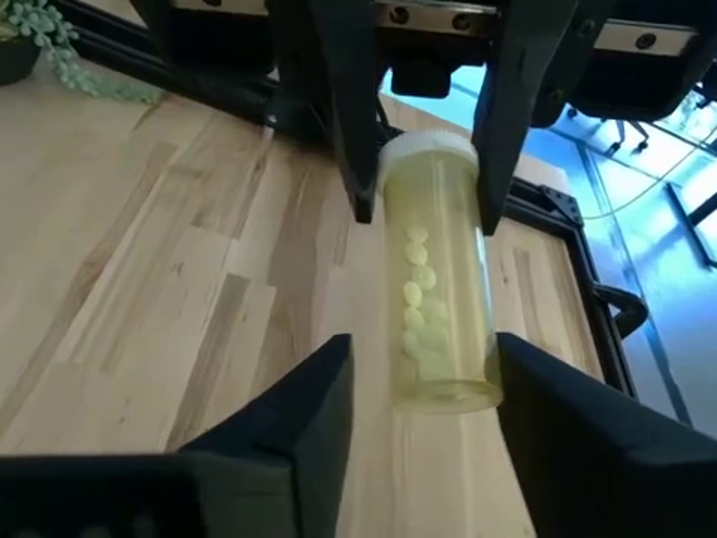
**Estimate the distance between the fingertips and the yellow bottle. Roughly is fine.**
~1 centimeter

